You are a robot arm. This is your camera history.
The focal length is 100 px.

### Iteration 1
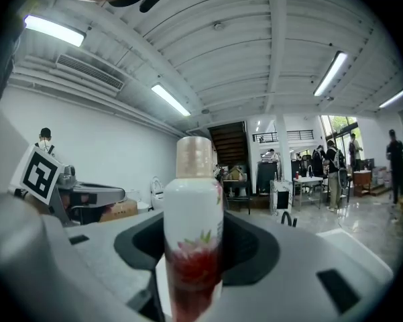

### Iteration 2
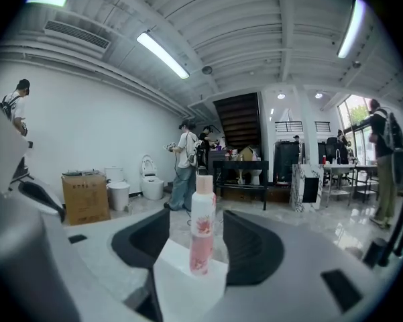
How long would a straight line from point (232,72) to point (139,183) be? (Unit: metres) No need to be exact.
about 3.5 m

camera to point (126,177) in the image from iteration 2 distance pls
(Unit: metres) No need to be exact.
about 2.0 m

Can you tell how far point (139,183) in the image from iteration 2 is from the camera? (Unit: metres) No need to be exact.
about 2.3 m

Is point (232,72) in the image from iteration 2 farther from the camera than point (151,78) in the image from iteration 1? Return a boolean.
true

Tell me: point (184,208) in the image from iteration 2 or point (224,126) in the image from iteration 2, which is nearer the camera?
point (184,208) in the image from iteration 2

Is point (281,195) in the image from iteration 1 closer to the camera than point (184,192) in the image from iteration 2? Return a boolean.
false

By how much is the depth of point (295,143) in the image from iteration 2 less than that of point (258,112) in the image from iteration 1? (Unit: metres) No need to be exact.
0.8 m

